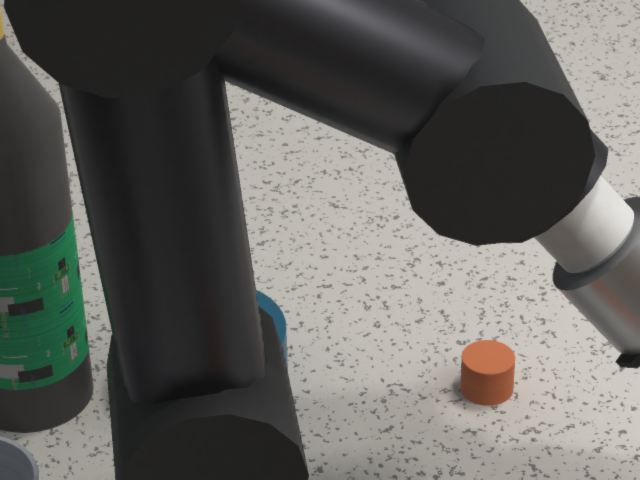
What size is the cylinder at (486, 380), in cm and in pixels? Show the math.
Real span ≈ 4.7 cm
Edges: (486, 405), (488, 340)
Span in pixels = √((488 − 486)² + (405 − 340)²) = 65 px
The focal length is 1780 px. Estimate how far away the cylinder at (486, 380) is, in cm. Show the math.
Depth = focal length × real span / span in pixels = 1780 × 4.7 / 65 = 128.7 cm
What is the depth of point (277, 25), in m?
0.90
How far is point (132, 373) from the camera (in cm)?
100.5
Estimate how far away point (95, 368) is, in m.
1.31
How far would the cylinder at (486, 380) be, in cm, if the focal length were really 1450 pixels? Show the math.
Depth = focal length × real span / span in pixels = 1450 × 4.7 / 65 = 104.8 cm
